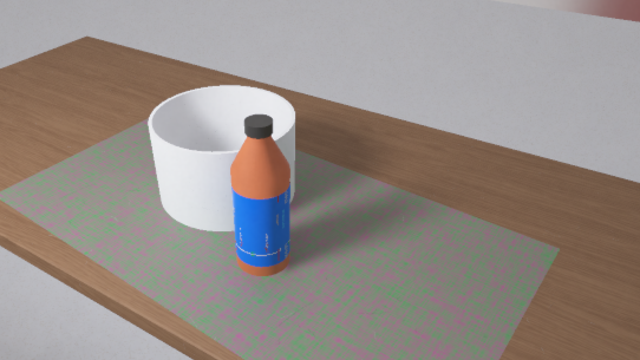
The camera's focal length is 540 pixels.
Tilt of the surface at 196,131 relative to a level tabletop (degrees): 90
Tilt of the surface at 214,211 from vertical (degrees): 0
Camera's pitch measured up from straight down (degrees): 56
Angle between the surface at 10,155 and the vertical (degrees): 90
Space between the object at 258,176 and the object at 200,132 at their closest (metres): 0.029
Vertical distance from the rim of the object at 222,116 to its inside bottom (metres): 0.111
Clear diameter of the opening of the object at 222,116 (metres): 0.184
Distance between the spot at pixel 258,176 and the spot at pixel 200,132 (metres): 0.288
